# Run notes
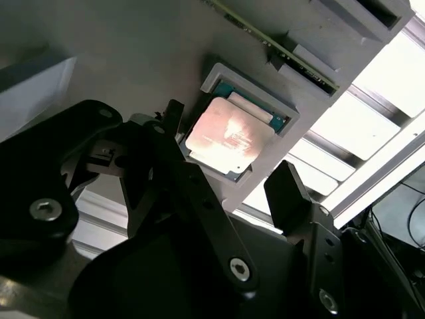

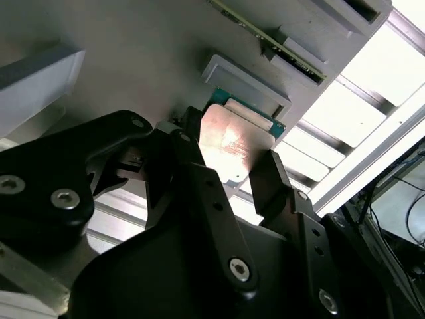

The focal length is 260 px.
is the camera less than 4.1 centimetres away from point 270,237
no
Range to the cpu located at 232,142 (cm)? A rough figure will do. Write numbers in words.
fourteen centimetres
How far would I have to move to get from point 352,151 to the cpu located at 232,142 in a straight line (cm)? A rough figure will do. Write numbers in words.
twelve centimetres
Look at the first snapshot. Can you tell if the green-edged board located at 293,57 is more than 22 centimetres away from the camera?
no
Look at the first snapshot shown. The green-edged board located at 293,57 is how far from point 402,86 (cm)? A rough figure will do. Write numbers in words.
nine centimetres
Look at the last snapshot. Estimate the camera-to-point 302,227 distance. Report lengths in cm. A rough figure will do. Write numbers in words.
nine centimetres
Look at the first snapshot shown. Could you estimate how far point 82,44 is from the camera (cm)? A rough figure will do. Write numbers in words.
fourteen centimetres
